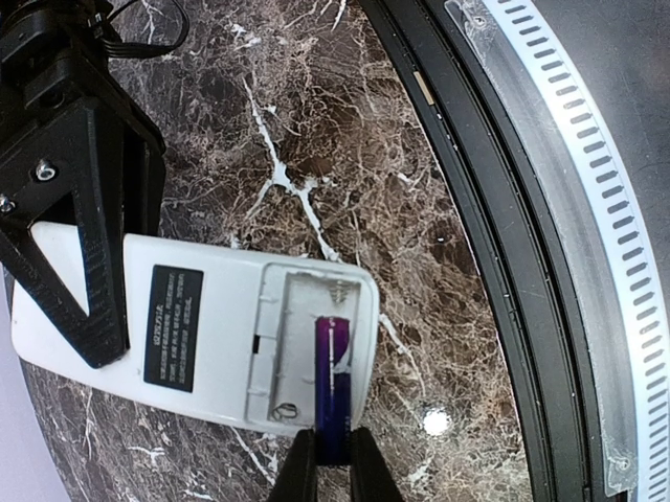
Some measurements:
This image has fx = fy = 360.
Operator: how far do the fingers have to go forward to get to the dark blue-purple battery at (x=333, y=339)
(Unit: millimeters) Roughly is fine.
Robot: About 13 millimetres
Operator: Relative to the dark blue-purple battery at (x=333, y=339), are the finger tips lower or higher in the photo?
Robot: Lower
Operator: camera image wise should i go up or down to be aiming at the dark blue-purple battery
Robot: Up
